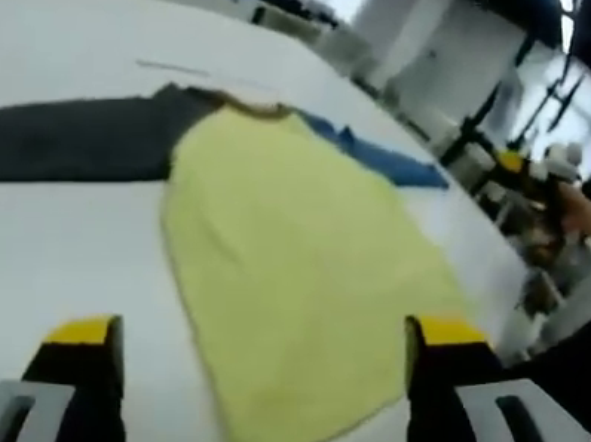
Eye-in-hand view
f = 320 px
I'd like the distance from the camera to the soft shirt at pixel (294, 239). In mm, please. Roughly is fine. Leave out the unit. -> 288
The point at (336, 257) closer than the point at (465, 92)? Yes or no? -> Yes
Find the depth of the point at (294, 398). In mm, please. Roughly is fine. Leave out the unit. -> 182
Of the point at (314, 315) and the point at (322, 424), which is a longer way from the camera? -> point at (314, 315)
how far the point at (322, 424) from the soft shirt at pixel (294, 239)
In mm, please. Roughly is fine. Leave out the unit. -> 164
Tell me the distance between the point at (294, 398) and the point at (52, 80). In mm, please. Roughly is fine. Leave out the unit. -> 399
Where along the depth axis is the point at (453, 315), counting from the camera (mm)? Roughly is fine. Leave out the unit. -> 334
